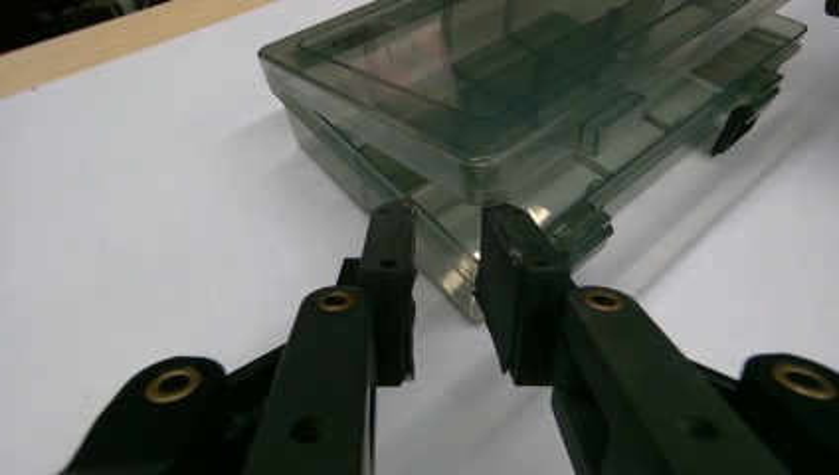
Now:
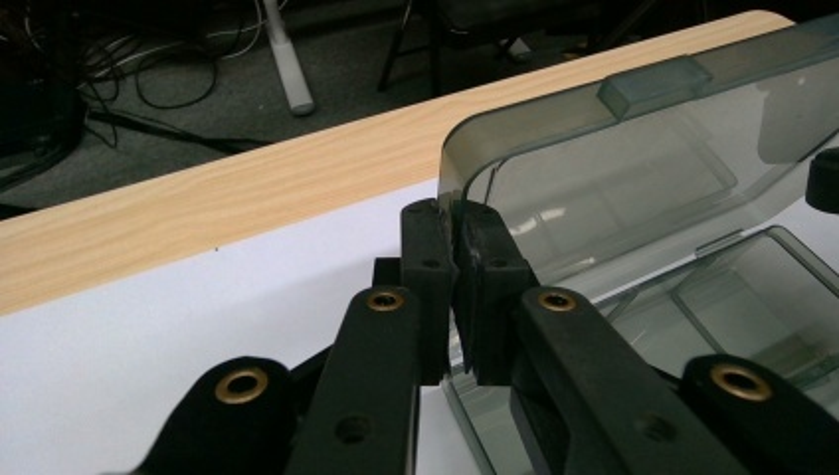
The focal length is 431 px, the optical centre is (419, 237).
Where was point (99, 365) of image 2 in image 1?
out of view
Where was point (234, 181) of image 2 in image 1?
[59, 56]
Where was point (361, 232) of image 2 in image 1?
[198, 51]
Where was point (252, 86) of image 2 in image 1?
hidden
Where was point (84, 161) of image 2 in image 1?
out of view
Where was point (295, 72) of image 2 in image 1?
hidden
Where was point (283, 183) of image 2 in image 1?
[117, 49]
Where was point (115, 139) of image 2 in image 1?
out of view
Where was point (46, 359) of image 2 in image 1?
out of view
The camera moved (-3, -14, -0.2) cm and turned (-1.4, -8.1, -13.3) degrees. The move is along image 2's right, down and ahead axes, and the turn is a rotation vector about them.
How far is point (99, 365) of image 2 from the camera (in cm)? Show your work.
Match in image 1: out of view, so can't triangulate
Depth by eye ≈ 22.5 cm
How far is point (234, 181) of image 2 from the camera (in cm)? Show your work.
Match in image 1: (59, 56)
Lens distortion: small
Without the rotation = (59, 56) rotated by (1.4, 8.1, 13.3) degrees = (194, -5)
Parallax in y = -5 − 181 = -186 px
Pixels from centre = -5 − 237 = -242 px
Depth = (focal length × move down − pixels from centre × move ahead) ÷ parallax = (431 × (-14) − (-242) × (-0.2)) ÷ (-186) = (-6034 − 48.4) ÷ (-186) = -6082.4 ÷ (-186) = 32.7 cm
